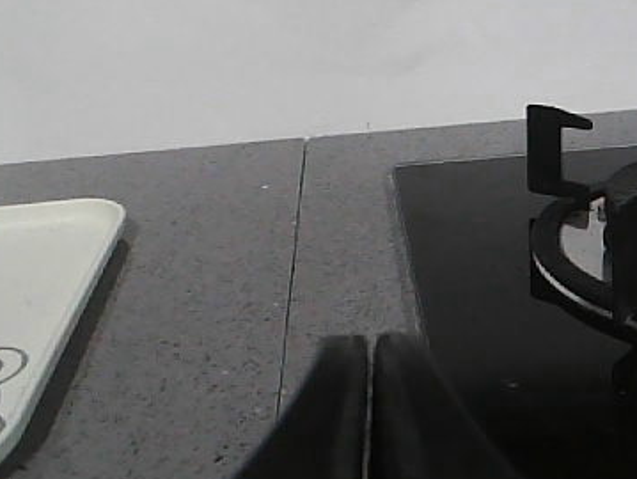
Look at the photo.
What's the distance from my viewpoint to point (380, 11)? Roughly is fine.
64 cm

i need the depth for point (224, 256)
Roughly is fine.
49 cm

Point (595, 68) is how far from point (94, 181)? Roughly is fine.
38 cm

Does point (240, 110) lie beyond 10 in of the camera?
Yes

